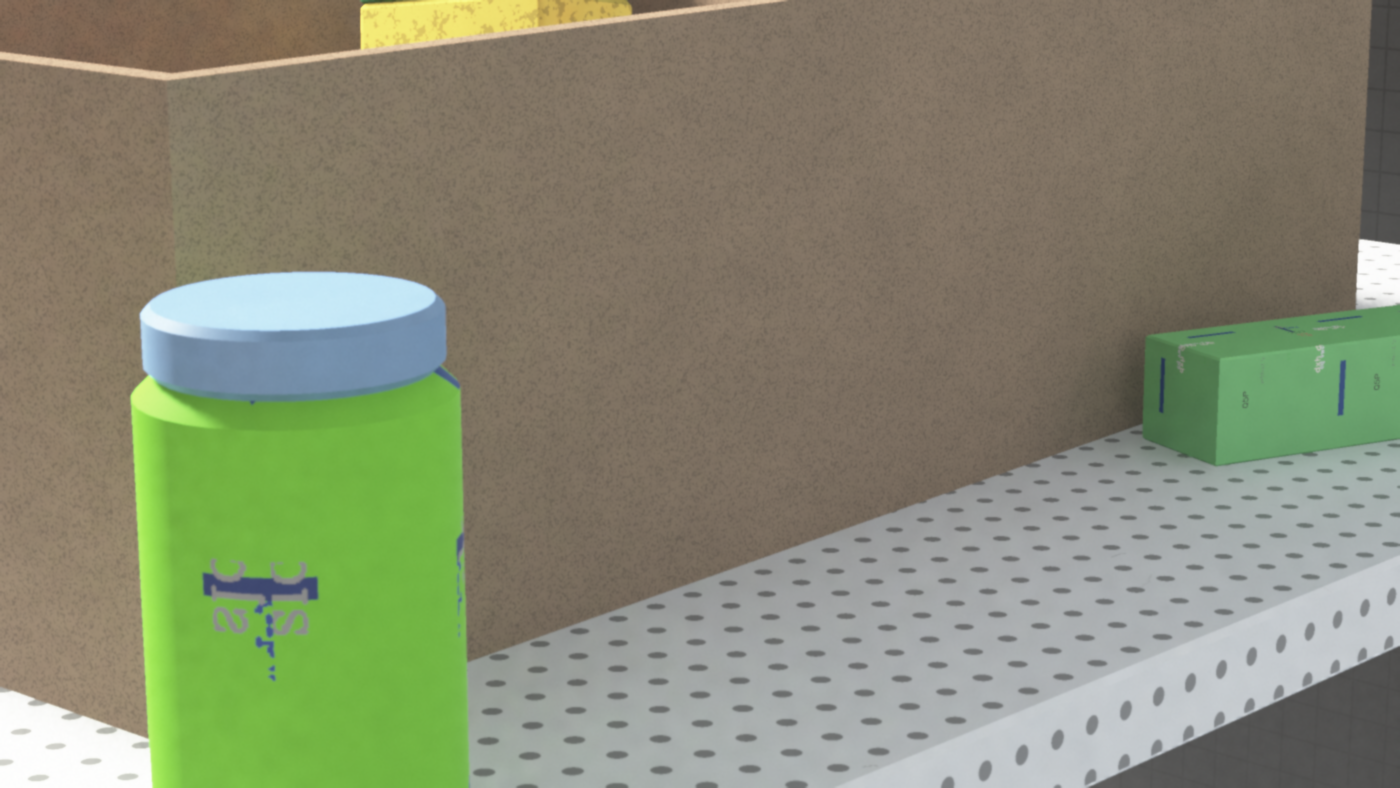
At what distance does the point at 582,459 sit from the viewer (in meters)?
0.814

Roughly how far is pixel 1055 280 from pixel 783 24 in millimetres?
180

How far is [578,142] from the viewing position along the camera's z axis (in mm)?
793

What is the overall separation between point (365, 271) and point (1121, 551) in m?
0.276

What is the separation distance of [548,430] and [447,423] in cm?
18.9

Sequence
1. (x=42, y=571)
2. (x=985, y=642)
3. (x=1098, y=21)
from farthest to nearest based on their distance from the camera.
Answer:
1. (x=1098, y=21)
2. (x=985, y=642)
3. (x=42, y=571)

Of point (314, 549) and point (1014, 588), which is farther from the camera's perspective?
point (1014, 588)

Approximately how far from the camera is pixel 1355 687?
144.3 cm

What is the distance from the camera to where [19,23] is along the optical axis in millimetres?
1117

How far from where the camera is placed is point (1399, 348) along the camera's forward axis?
101.3 cm

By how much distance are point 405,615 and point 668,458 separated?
24.2 centimetres

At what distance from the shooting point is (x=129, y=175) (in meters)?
0.696

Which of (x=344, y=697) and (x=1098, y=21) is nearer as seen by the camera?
(x=344, y=697)

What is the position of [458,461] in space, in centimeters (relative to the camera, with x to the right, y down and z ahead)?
(-5.2, 1.5, 62.2)

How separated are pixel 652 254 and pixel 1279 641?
0.703 ft

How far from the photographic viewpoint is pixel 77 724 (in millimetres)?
744

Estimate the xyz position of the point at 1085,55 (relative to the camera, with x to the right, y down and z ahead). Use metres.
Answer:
(0.131, -0.115, 0.980)

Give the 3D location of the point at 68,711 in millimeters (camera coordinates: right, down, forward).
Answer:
(-165, 83, 754)

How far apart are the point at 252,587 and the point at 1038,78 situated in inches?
17.43

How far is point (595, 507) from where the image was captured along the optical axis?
2.696 ft

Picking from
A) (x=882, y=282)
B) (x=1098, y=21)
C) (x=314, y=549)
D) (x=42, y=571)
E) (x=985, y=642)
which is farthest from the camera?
(x=1098, y=21)

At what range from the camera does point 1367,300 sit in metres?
1.257

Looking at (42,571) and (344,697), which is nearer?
(344,697)
